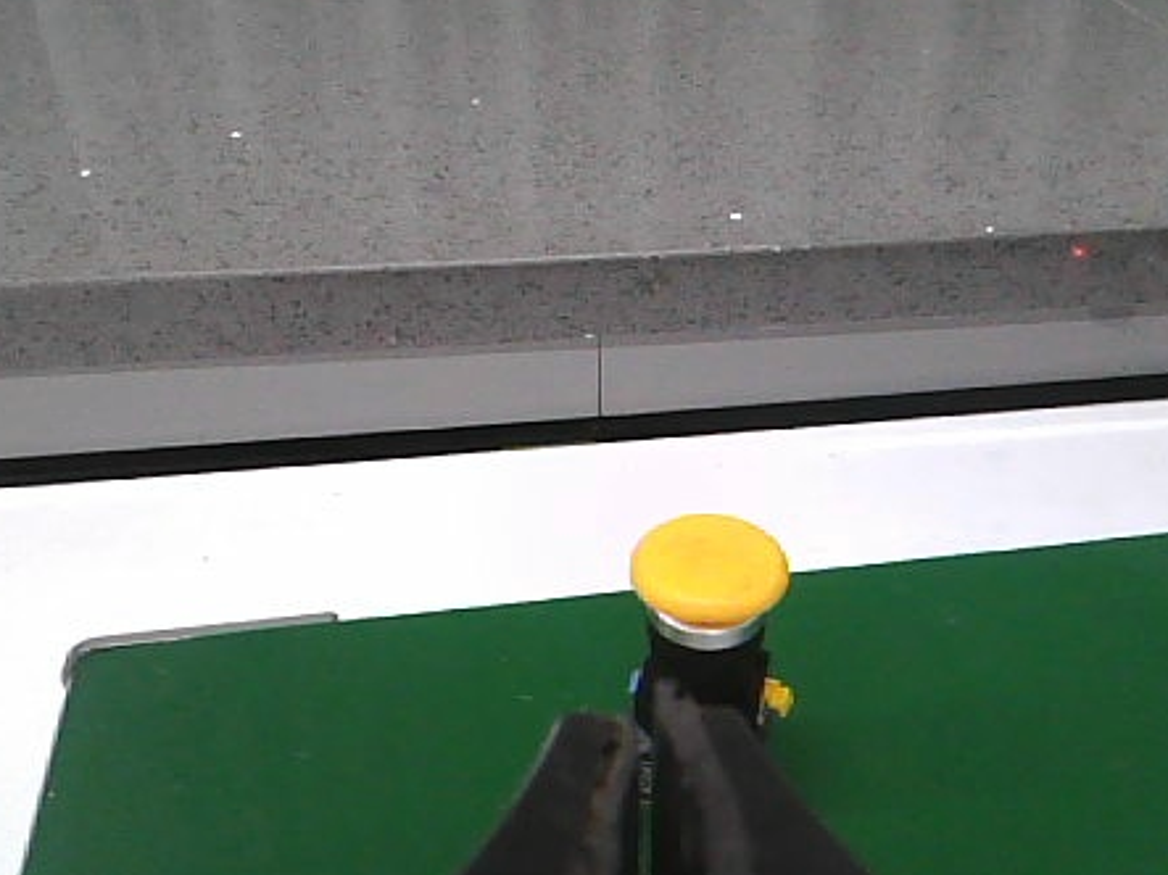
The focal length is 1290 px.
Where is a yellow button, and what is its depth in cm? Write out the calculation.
Position in the image: (710, 570)
Endpoints: (631, 571), (787, 571)
Apparent size = 787 - 631 = 156 px
Physical size ≈ 3.6 cm
Distance from the camera = focal length * physical size / apparent size = 1290 * 3.6 / 156 = 29.8 cm
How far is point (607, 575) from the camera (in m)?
0.52
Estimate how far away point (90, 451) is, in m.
0.58
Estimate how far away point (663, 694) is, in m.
0.31
